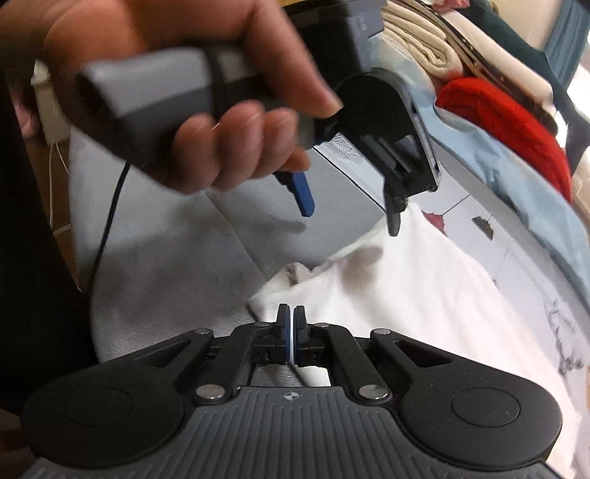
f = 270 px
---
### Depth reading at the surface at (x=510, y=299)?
~33.4 cm.

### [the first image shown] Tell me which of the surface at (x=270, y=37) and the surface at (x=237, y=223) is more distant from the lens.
The surface at (x=237, y=223).

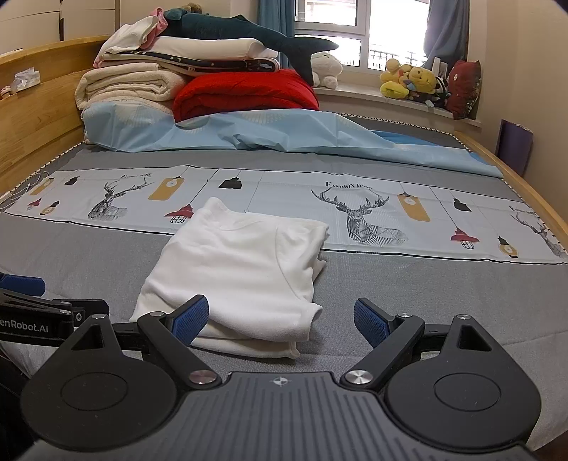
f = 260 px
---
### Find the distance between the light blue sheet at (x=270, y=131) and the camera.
~84.9 cm.

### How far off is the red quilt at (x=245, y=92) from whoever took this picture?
~83.1 cm.

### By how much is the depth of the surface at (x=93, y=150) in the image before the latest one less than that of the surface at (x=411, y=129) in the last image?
87.7 cm.

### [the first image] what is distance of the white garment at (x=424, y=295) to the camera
~26.9 cm.

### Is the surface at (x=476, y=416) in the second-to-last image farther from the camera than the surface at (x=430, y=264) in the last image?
No.

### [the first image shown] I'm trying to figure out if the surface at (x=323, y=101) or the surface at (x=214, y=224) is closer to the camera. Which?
The surface at (x=323, y=101).

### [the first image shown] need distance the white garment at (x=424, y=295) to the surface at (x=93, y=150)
~47.4 cm.

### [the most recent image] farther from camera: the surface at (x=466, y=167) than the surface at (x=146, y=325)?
Yes.

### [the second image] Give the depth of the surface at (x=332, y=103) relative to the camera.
~127.5 cm.

